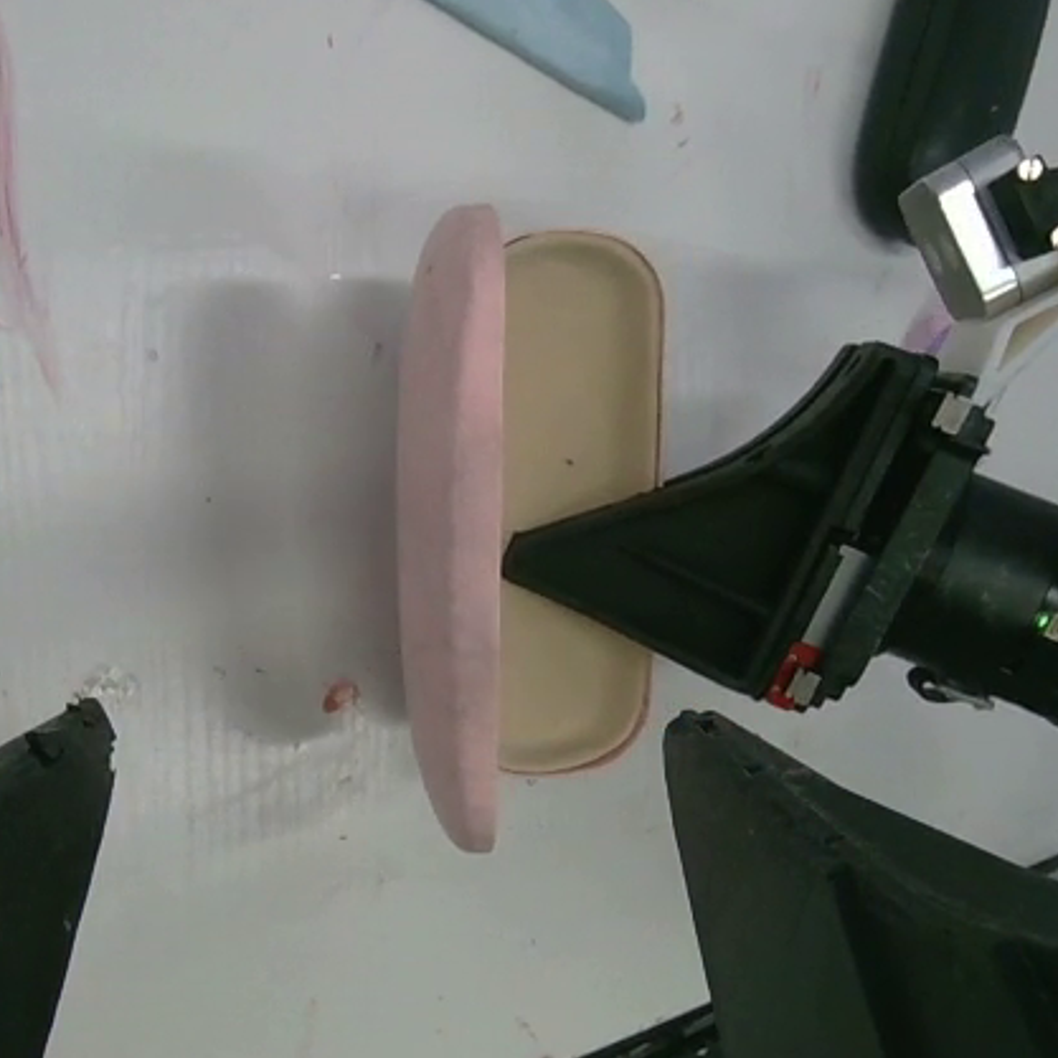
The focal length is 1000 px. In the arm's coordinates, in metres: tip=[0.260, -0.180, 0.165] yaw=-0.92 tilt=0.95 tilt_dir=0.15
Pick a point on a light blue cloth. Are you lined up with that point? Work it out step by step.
Light blue cloth: pixel (567, 31)
Going straight down, the gripper lands at: (111, 642)
Gap right in the image ≈ 0.153 m
Gap up in the image ≈ 0.195 m
Image right, in the arm's axes = (cos(yaw), sin(yaw)) = (cos(-0.92), sin(-0.92)) = (0.606, -0.796)
Image up, in the arm's axes = (-sin(yaw), cos(yaw)) = (0.796, 0.606)
Move = gap right × image right + gap up × image up = 0.153 × (0.606, -0.796) + 0.195 × (0.796, 0.606) = (0.248, -0.004) m
Target = tip + move = (0.260, -0.180) + (0.248, -0.004) = (0.508, -0.184) m
Distance to move = √(0.248² + (-0.004)²) = 0.248 m
Lined up (within 0.02 m)? 0.248 ≥ 0.02, so no
